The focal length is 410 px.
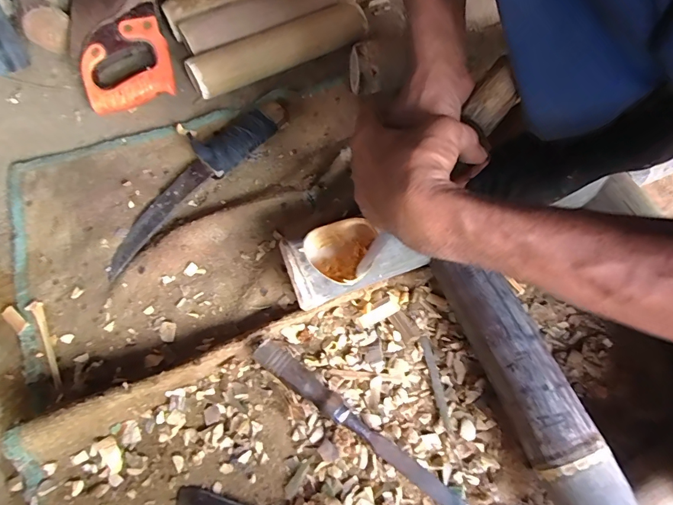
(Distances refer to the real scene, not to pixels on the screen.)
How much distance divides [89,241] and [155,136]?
0.164 meters

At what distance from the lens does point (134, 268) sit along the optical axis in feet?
1.562

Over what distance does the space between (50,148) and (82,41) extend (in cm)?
15.6

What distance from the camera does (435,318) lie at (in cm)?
45.1

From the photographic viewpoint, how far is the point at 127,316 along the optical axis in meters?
0.459

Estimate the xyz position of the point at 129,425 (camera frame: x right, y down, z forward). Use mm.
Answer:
(-200, 168, 408)

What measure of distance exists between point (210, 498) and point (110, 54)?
556mm

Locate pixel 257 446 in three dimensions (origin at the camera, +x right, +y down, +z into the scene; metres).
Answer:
(-0.076, 0.187, 0.400)

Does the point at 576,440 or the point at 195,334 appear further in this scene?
the point at 195,334

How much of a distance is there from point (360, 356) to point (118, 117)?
0.461m

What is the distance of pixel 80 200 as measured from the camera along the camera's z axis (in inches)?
20.51

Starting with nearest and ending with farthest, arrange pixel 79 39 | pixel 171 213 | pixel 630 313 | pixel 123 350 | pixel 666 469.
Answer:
1. pixel 630 313
2. pixel 666 469
3. pixel 123 350
4. pixel 171 213
5. pixel 79 39

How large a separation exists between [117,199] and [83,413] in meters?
0.258

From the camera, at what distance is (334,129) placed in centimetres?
57.2

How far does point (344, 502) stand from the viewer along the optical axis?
375 mm

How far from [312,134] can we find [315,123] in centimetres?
1.8

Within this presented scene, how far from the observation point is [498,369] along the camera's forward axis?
1.254ft

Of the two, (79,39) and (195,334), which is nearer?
(195,334)

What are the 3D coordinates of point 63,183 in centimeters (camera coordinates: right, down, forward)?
(-34.1, -8.6, 53.2)

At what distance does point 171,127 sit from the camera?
22.17 inches

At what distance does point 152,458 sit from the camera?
39.9 centimetres

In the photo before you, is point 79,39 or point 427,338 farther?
point 79,39

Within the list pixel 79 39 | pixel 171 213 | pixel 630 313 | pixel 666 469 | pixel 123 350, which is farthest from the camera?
pixel 79 39
